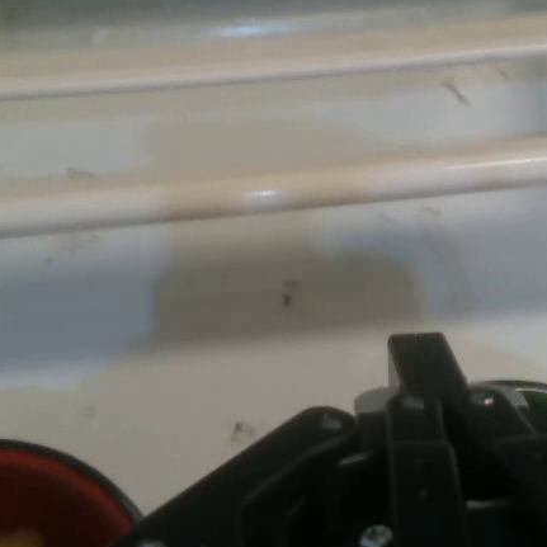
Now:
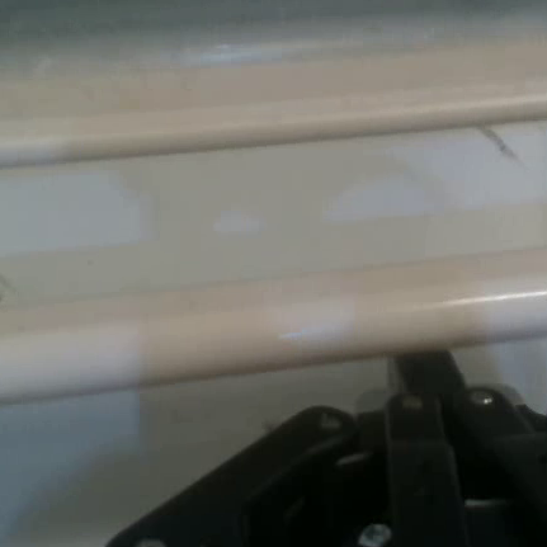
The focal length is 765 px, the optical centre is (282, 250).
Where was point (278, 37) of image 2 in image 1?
[295, 15]
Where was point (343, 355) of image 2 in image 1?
[329, 204]
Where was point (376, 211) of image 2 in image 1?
[365, 144]
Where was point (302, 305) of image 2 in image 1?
[306, 174]
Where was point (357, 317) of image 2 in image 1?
[337, 181]
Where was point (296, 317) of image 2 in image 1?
[303, 181]
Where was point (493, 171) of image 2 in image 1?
[452, 116]
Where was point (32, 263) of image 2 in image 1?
[120, 179]
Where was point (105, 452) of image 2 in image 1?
[176, 302]
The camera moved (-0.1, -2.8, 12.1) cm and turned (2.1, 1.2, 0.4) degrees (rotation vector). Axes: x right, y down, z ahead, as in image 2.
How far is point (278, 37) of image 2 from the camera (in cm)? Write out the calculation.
In image 1: (295, 15)
Lens distortion: small
Without the rotation = (295, 15) rotated by (-2.1, -1.2, -0.4) degrees = (277, 45)
Shift in y = 45 - 37 = 8 px, too small to triangulate
Estimated depth ≈ 35.9 cm
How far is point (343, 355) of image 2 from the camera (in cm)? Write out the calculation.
In image 1: (329, 204)
Lens distortion: small
Without the rotation = (329, 204) rotated by (-2.1, -1.2, -0.4) degrees = (313, 232)
Shift in y = 232 - 355 = -123 px
Pixels from centre = 232 - 250 = -18 px
Depth = (focal length · move down - pixels from centre · move ahead) / shift = (765 · (-2.8) - (-18) · 12.1) / (-123) = (-2142 - (-217.8)) / (-123) = -1924.2 / (-123) = 15.6 cm
